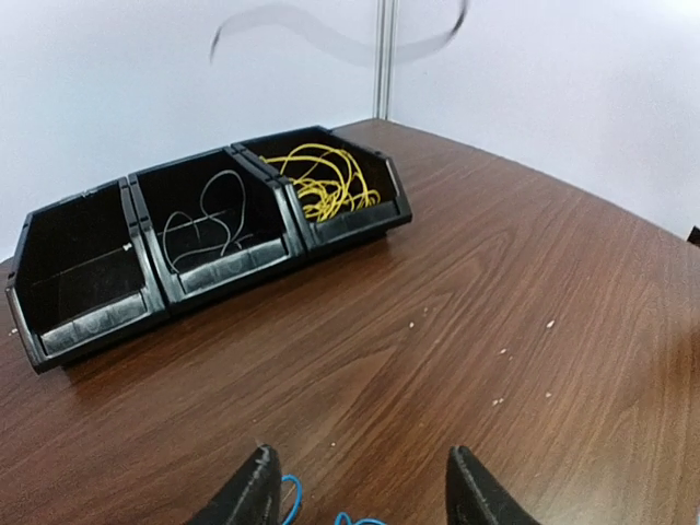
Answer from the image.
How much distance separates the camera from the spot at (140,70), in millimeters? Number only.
401

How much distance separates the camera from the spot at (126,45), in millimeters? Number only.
367

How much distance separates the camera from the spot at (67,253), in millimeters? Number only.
312

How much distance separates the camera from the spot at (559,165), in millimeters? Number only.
588

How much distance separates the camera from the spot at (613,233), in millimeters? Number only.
422

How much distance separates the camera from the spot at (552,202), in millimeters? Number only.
479

